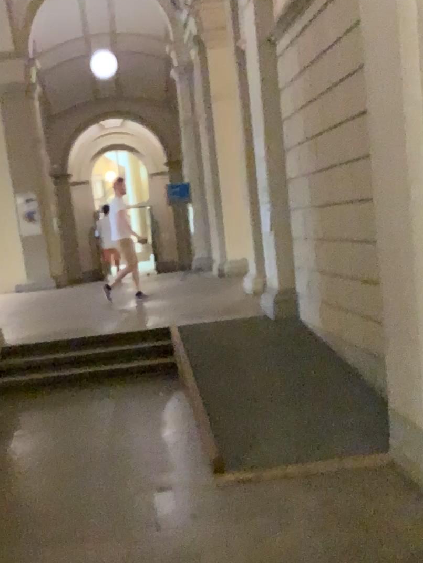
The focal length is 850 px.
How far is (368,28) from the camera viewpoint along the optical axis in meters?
4.26

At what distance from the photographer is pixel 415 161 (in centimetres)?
400

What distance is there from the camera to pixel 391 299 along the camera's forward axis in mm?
4225

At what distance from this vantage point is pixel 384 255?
4216 millimetres

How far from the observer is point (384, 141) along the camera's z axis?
4084 mm
